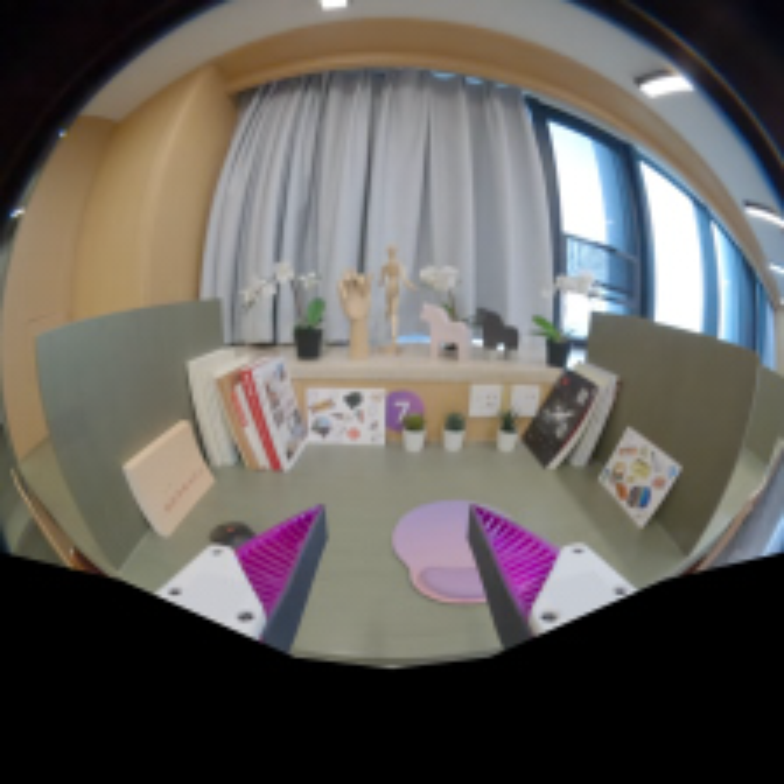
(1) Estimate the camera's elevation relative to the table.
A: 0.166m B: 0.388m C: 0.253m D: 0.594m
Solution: B
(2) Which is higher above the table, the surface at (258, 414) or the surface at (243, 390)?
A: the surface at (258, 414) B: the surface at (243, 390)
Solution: B
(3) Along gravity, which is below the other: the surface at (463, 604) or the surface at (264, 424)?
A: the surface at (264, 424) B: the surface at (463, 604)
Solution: B
